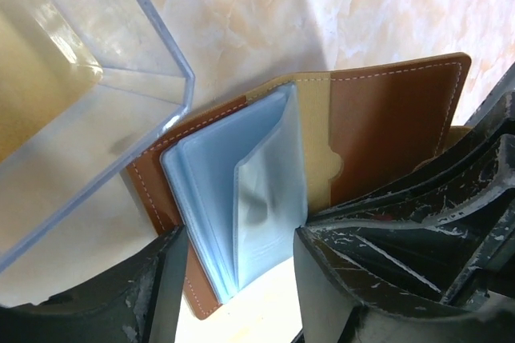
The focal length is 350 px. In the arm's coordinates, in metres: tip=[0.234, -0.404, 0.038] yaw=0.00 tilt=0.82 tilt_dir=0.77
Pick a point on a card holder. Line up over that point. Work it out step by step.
Card holder: pixel (233, 165)
Where the gripper would land: (222, 228)
Error right in the picture ≈ 0.003 m
Error up in the picture ≈ 0.029 m
Picture right, in the arm's axes = (cos(yaw), sin(yaw)) = (cos(0.00), sin(0.00)) = (1.000, 0.000)
Picture up, in the arm's axes = (-sin(yaw), cos(yaw)) = (0.000, 1.000)
Move = error right × picture right + error up × picture up = 0.003 × (1.000, 0.000) + 0.029 × (0.000, 1.000) = (0.003, 0.029) m
New position = tip + move = (0.234, -0.404) + (0.003, 0.029) = (0.237, -0.375) m
Length of the move = √(0.003² + 0.029²) = 0.029 m
Lined up before the move (within 0.02 m)? 0.029 ≥ 0.02, so no
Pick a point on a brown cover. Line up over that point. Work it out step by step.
Brown cover: pixel (377, 109)
Where the gripper would land: (222, 228)
Error right in the picture ≈ 0.069 m
Error up in the picture ≈ 0.050 m
Picture right, in the arm's axes = (cos(yaw), sin(yaw)) = (cos(0.00), sin(0.00)) = (1.000, 0.000)
Picture up, in the arm's axes = (-sin(yaw), cos(yaw)) = (0.000, 1.000)
Move = error right × picture right + error up × picture up = 0.069 × (1.000, 0.000) + 0.050 × (0.000, 1.000) = (0.069, 0.050) m
New position = tip + move = (0.234, -0.404) + (0.069, 0.050) = (0.303, -0.354) m
Length of the move = √(0.069² + 0.050²) = 0.085 m
Lined up before the move (within 0.02 m)? 0.085 ≥ 0.02, so no
